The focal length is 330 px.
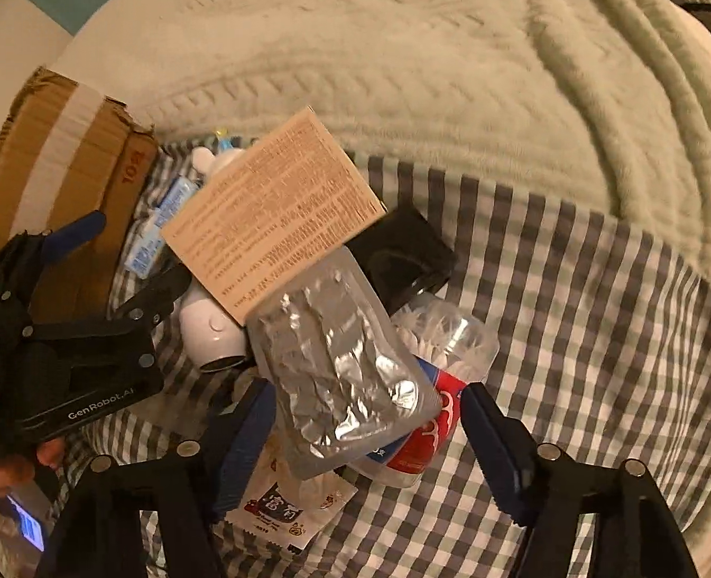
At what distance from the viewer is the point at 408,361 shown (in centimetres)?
12.5

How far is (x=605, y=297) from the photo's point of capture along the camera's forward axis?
15.0 centimetres

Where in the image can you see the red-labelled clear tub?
(450, 388)

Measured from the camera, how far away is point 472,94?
166 millimetres

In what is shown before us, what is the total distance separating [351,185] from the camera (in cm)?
16.6

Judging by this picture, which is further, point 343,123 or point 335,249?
point 343,123

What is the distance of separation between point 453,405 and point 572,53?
0.26 meters

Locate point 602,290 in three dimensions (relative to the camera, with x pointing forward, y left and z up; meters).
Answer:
(0.151, -0.143, 0.001)

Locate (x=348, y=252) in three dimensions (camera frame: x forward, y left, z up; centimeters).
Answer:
(15.0, 0.3, 1.7)

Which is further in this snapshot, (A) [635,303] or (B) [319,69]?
(B) [319,69]

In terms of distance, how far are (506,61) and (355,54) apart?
108 mm

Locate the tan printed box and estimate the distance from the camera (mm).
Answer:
[275, 209], 162 mm

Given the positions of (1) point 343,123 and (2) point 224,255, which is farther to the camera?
(1) point 343,123

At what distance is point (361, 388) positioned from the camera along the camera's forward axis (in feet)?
0.41

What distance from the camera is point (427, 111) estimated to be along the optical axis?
6.75 inches

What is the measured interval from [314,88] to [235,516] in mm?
290

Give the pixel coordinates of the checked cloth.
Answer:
(608, 315)

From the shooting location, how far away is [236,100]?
0.701 feet

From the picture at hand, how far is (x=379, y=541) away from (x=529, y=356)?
0.469ft

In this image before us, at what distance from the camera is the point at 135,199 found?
23.8 centimetres
